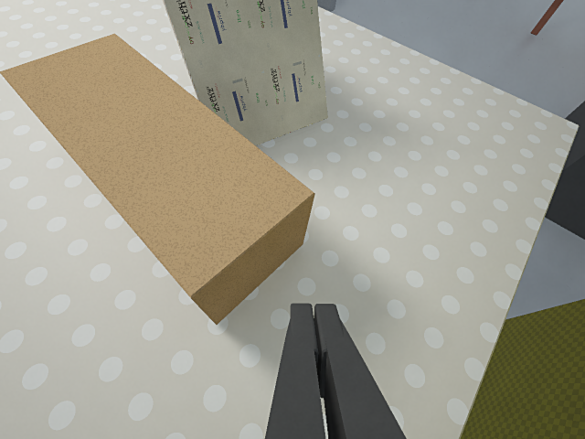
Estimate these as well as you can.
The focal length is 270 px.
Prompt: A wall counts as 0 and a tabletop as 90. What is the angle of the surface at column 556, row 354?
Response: 0 deg

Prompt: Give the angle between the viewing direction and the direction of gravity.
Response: 31 deg

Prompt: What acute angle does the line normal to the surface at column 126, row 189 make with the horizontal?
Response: 90 deg

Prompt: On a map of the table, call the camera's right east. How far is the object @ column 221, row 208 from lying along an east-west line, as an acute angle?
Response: 44 deg

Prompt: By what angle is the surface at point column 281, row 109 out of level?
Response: 64 deg

